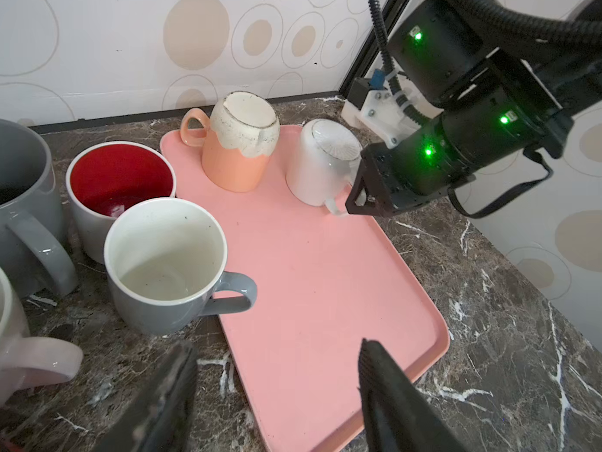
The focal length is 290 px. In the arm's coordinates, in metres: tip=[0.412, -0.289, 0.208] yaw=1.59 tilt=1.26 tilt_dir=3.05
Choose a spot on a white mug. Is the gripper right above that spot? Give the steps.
White mug: pixel (325, 161)
Spot straight below the gripper: (189, 441)
Error right in the picture: about 0.109 m
Error up in the picture: about 0.260 m
Picture right, in the arm's axes = (cos(yaw), sin(yaw)) = (cos(1.59), sin(1.59)) = (-0.019, 1.000)
Picture up, in the arm's axes = (-sin(yaw), cos(yaw)) = (-1.000, -0.019)
Move = error right * picture right + error up * picture up = 0.109 * (-0.019, 1.000) + 0.260 * (-1.000, -0.019) = (-0.262, 0.104) m
Goal = tip + move = (0.412, -0.289) + (-0.262, 0.104) = (0.150, -0.185) m
Length of the move = sqrt((-0.262)^2 + 0.104^2) = 0.282 m
Lined up (within 0.02 m)? 0.282 >= 0.02, so no
